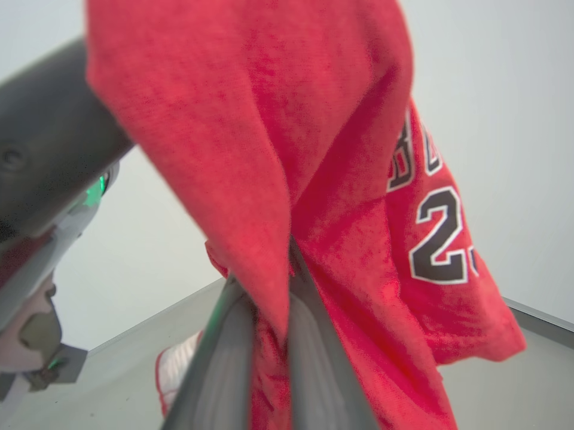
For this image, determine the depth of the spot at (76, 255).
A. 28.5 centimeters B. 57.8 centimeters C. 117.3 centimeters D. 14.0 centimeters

B

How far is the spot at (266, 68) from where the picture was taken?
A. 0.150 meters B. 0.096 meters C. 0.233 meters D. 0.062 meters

D

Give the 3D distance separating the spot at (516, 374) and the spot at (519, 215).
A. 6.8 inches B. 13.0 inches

B

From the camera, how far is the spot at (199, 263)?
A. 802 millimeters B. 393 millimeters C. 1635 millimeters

A

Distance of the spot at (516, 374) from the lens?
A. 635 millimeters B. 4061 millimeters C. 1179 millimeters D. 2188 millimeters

A

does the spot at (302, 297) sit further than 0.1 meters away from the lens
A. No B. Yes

A

